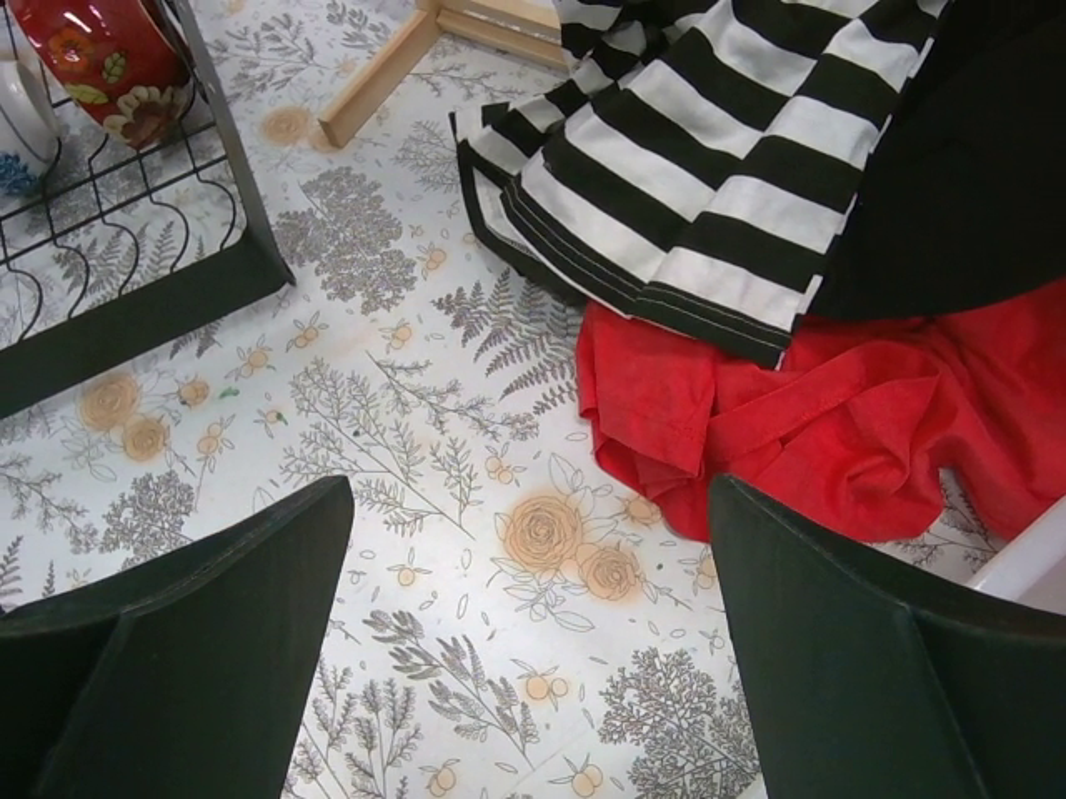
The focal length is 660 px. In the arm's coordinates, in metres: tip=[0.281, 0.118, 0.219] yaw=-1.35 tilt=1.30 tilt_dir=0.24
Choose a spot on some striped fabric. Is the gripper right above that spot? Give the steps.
Striped fabric: pixel (683, 178)
Where the gripper would land: (568, 611)
Error right in the image ≈ 0.066 m
Error up in the image ≈ 0.195 m
Image right, in the arm's axes = (cos(yaw), sin(yaw)) = (cos(-1.35), sin(-1.35)) = (0.219, -0.976)
Image up, in the arm's axes = (-sin(yaw), cos(yaw)) = (0.976, 0.219)
Move = error right · image right + error up · image up = 0.066 · (0.219, -0.976) + 0.195 · (0.976, 0.219) = (0.205, -0.022) m
Goal = tip + move = (0.281, 0.118) + (0.205, -0.022) = (0.486, 0.096) m
Distance to move = √(0.205² + (-0.022)²) = 0.206 m
Lined up (within 0.02 m)? 0.206 ≥ 0.02, so no
